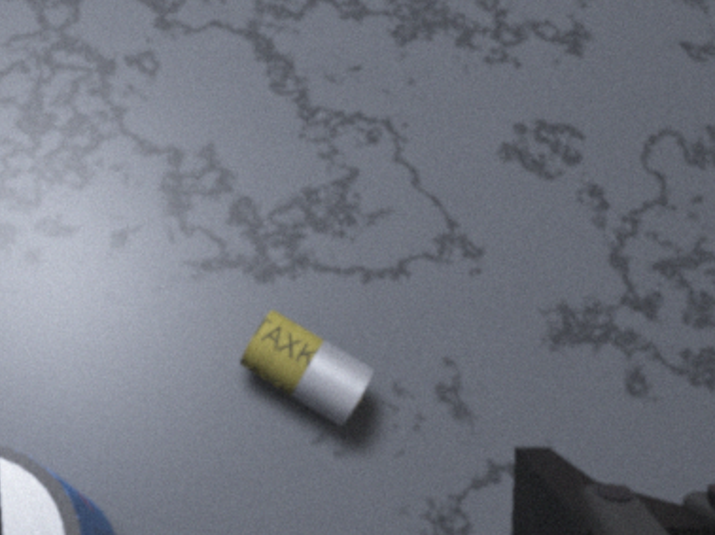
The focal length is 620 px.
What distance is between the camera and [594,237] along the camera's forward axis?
1.383ft

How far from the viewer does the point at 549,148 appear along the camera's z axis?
0.449 m

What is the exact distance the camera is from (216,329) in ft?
1.086

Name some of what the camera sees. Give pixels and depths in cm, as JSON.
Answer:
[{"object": "battery", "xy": [307, 367], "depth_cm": 30.0}]

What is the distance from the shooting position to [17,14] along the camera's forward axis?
395 millimetres

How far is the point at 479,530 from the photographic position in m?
0.316

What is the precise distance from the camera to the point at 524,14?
1.668 ft

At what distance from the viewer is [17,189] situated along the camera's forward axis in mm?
340

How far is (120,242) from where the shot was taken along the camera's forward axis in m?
0.341
